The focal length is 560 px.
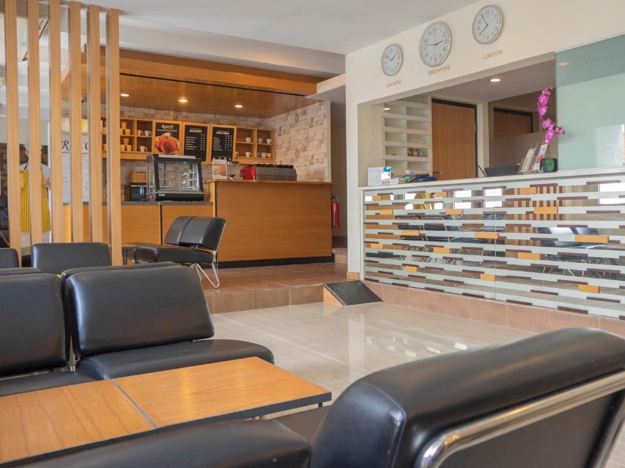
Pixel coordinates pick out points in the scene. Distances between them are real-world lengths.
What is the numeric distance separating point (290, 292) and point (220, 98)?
4.38m

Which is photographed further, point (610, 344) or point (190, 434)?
point (610, 344)

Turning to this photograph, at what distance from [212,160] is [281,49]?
2.21 meters

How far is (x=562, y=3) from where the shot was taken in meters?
4.32

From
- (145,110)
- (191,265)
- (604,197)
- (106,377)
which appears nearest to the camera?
(106,377)

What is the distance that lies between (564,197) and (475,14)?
1.98m

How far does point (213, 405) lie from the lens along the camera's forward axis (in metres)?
1.47

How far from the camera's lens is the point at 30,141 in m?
4.86

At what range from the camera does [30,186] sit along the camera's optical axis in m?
4.82

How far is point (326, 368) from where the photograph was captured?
3428mm

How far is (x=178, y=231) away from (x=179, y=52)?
2483 mm

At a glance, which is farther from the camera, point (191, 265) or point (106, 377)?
point (191, 265)

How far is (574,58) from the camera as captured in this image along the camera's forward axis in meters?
4.25

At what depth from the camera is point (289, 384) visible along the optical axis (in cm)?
170

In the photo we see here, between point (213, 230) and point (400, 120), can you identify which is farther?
point (400, 120)

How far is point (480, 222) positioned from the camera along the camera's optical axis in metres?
4.85

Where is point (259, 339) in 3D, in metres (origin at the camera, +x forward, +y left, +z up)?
(4.24, 0.40, -0.80)

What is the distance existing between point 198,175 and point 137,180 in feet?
8.37

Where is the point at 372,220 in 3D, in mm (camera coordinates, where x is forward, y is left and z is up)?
(6133, -656, 143)

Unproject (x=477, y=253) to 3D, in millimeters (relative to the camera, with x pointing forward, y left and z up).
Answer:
(4895, -1438, -168)

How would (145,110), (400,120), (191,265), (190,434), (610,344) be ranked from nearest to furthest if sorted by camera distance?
(190,434)
(610,344)
(191,265)
(400,120)
(145,110)

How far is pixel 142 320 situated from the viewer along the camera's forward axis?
2424 mm

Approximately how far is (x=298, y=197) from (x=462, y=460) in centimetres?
749
